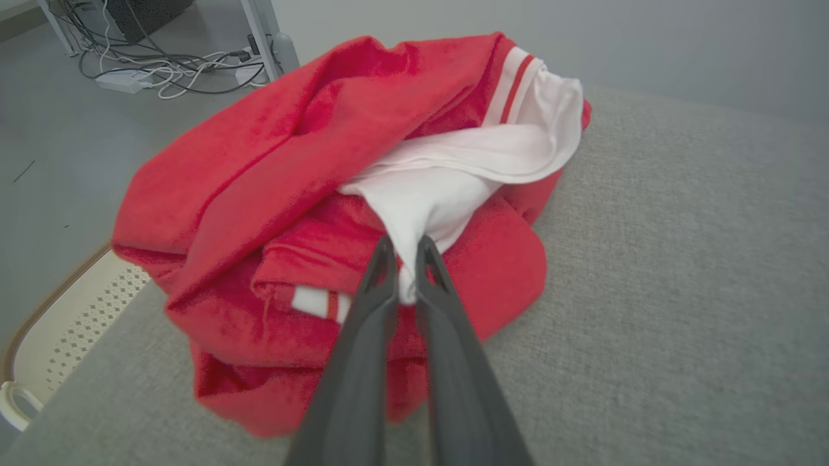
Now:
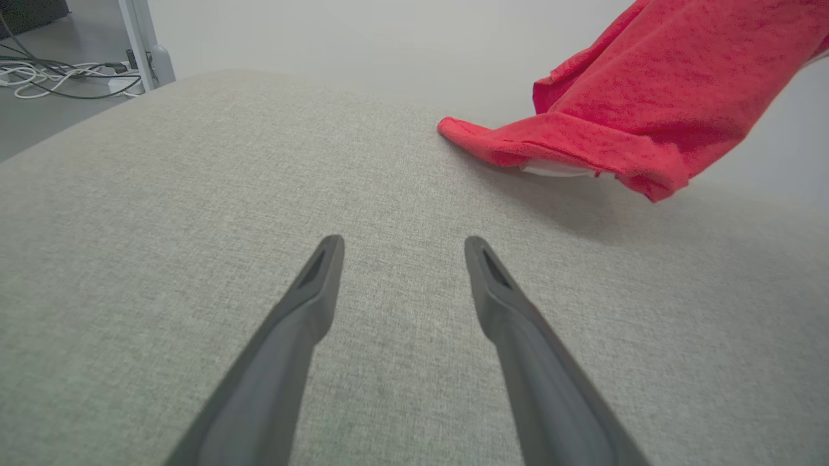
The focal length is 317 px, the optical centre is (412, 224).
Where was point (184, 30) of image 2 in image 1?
[306, 14]
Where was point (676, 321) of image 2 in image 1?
out of view
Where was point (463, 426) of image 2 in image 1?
out of view
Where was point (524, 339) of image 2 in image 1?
on the gripper
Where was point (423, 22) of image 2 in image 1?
out of view
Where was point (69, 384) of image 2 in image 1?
out of view
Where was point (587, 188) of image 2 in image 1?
out of view
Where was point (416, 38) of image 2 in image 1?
out of view
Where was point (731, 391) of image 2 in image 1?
out of view
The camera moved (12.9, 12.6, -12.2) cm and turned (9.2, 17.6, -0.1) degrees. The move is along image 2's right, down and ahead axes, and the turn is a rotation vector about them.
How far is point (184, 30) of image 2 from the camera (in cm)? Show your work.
Match in image 1: (306, 14)
Lens distortion: too large to triangulate
Estimated depth ≈ 69.3 cm
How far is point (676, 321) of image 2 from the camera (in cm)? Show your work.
Match in image 1: out of view, so can't triangulate
Estimated depth ≈ 18.6 cm
